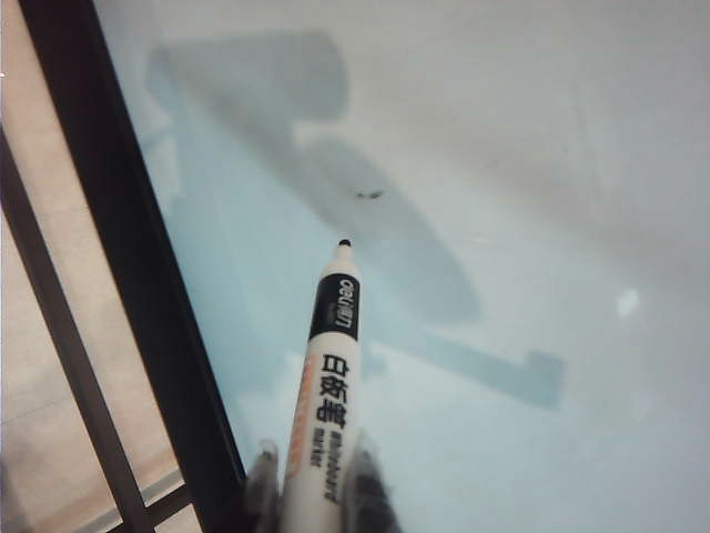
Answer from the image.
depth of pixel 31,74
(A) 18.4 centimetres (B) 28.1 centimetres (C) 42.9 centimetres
(B)
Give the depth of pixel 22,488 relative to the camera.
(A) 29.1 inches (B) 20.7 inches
(A)
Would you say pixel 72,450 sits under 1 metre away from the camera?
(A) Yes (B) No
(A)
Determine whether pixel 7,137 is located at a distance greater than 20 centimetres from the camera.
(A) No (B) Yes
(B)
